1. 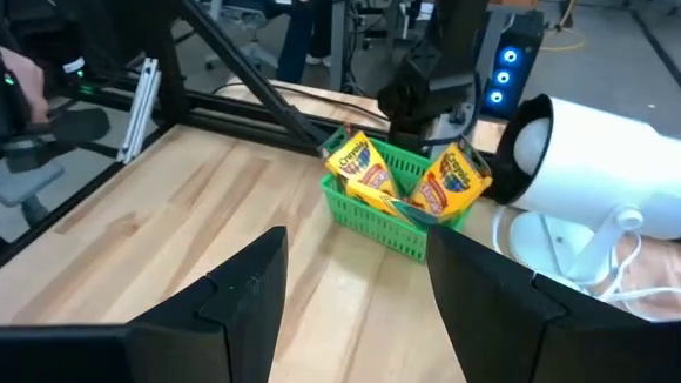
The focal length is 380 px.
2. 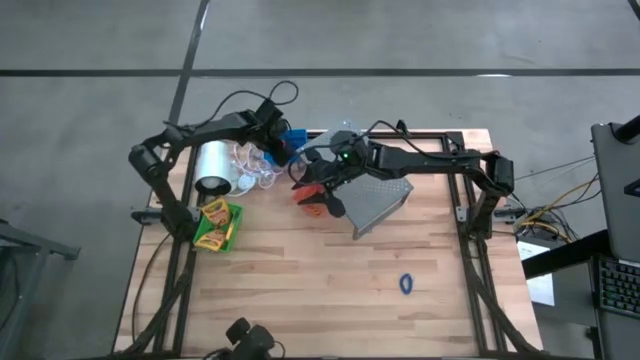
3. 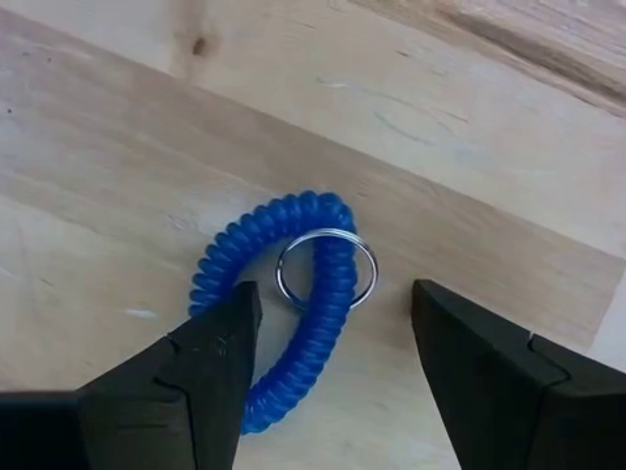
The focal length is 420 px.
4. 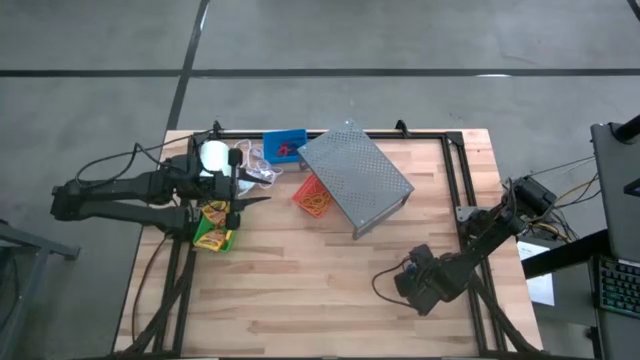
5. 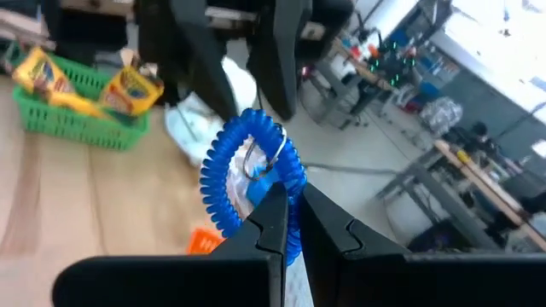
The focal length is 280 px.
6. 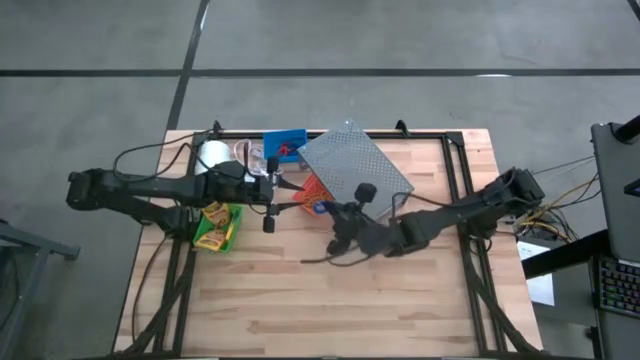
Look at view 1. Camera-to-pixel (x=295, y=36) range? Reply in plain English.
Along the camera's viewing axis, pixel (x=295, y=36) is 176.6cm out.
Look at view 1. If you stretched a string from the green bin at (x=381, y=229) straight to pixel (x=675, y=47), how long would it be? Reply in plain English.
The Euclidean distance from the green bin at (x=381, y=229) to pixel (x=675, y=47) measures 372.6cm.
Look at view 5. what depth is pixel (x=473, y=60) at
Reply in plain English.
The photo places pixel (x=473, y=60) at a depth of 443.6cm.
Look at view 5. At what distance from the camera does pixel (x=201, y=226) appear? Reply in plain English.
In camera coordinates, pixel (x=201, y=226) has a depth of 41.3cm.
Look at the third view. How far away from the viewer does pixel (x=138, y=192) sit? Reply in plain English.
Along the camera's viewing axis, pixel (x=138, y=192) is 11.0cm out.
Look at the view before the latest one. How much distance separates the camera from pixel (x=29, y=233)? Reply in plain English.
Seen from the camera, pixel (x=29, y=233) lies at a depth of 28.5cm.
